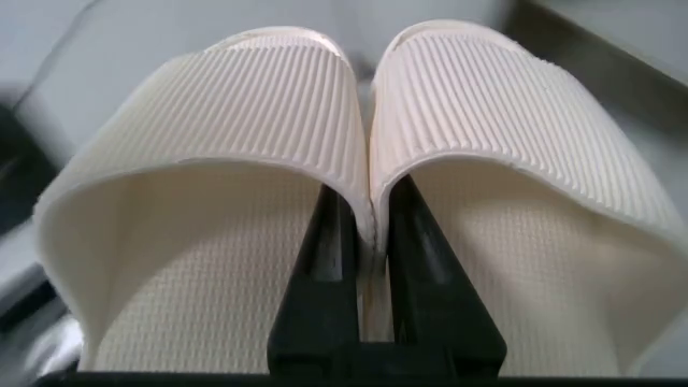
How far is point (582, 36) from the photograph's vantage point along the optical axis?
36.3 cm
